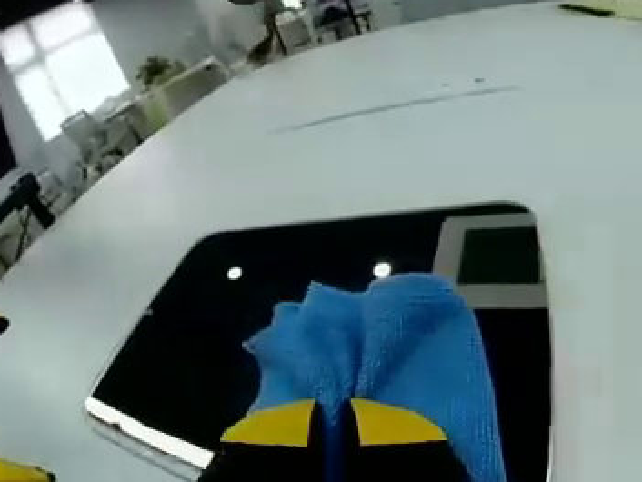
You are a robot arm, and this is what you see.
1. Is pixel x=48, y=99 more in the foreground than pixel x=108, y=453?
A: No
B: Yes
A
2. Nearer to camera: pixel x=573, y=375, or pixel x=90, y=79?
A: pixel x=90, y=79
B: pixel x=573, y=375
B
3. which one closer to camera, pixel x=28, y=131 or pixel x=353, y=281?
A: pixel x=353, y=281
B: pixel x=28, y=131
A
4. Where along the depth axis is pixel x=202, y=197, counting from the camera?
A: 14.3 inches
B: 33.9 inches
C: 52.2 inches
D: 22.0 inches
A
